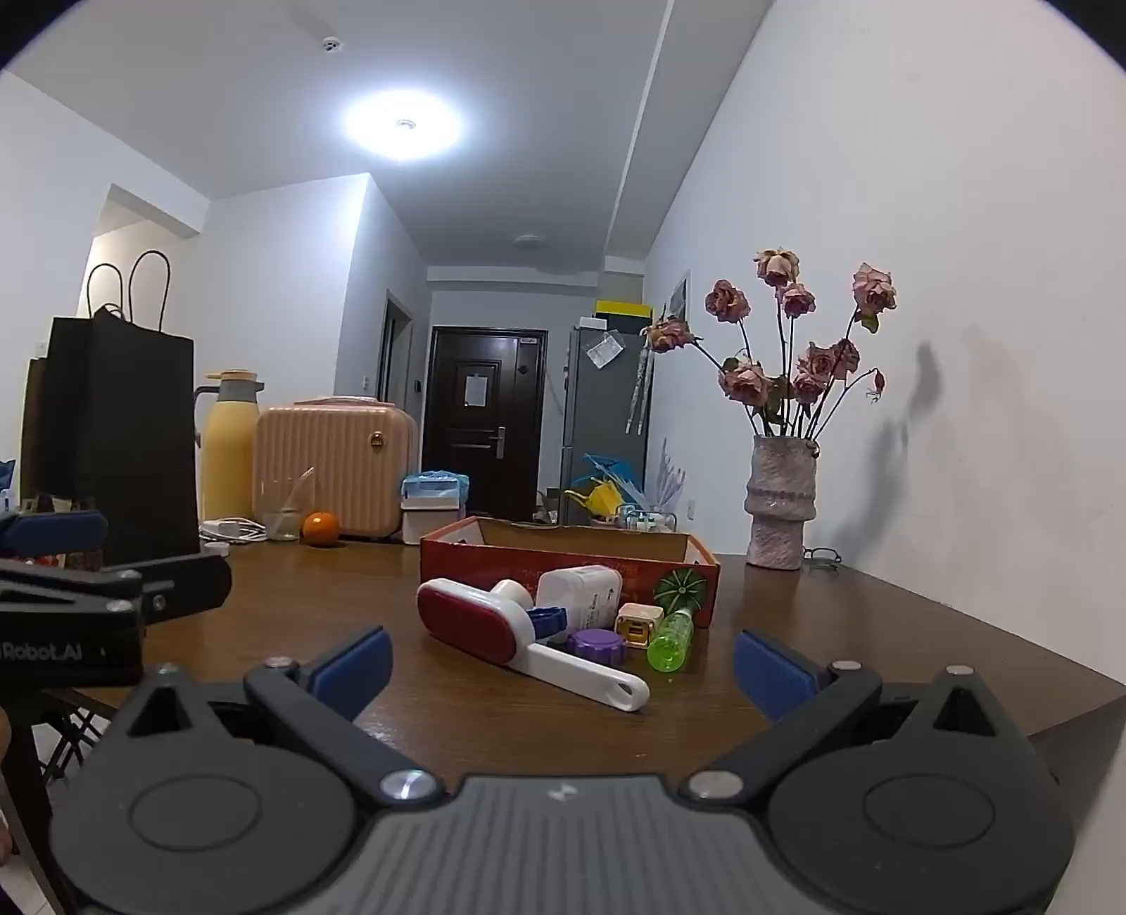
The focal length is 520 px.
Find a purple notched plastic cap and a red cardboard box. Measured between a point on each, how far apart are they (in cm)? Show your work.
Purple notched plastic cap: at (599, 646), depth ≈ 42.9 cm
Red cardboard box: at (475, 551), depth ≈ 55.4 cm
Offset in the image plane ≈ 14.3 cm
Depth offset = 55.4 - 42.9 = 12.5 cm
Total distance = √(offset in the image plane² + depth offset²) = √(14.3² + 12.5²) = 19.0 cm
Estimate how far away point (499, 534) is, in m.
0.775
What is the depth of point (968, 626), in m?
0.532
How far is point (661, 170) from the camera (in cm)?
247.6
